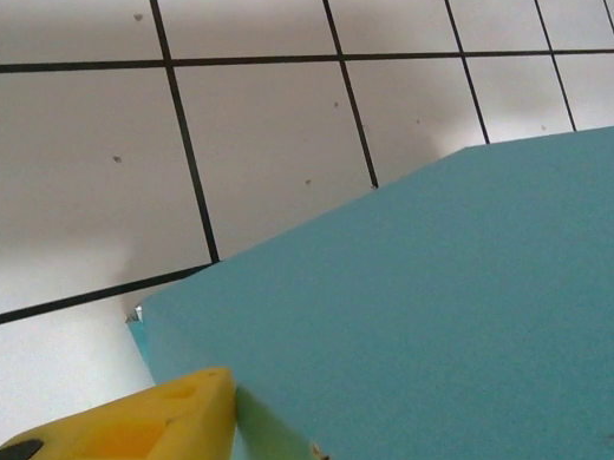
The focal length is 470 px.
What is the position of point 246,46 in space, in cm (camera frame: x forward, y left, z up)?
(24.2, 3.2, 9.6)

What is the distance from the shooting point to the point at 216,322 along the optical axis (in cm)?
12.9

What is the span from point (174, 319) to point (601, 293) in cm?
11.3

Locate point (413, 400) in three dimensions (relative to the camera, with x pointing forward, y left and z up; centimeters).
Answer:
(7.4, -1.7, -2.7)

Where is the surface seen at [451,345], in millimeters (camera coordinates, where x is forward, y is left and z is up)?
(84, -26, -21)

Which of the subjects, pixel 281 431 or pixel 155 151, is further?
pixel 155 151

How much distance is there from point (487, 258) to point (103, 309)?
153 millimetres

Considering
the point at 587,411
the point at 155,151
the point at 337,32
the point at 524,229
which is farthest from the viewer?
the point at 337,32

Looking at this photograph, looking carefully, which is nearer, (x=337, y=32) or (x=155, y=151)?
(x=155, y=151)

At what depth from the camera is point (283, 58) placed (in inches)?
9.92

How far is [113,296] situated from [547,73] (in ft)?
1.126

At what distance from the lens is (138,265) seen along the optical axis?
0.664ft

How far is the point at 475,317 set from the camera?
0.090 m

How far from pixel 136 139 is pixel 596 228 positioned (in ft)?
0.597

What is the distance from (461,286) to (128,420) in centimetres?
7.2

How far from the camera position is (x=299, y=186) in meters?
0.243

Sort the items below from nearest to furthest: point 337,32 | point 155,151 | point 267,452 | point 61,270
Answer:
1. point 267,452
2. point 61,270
3. point 155,151
4. point 337,32

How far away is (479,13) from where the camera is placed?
330 mm

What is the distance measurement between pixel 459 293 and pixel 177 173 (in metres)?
0.153

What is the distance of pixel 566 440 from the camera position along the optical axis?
0.206 feet

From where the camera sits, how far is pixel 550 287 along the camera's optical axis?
0.303 ft

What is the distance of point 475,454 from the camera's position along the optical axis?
61 mm

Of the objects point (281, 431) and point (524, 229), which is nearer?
point (281, 431)
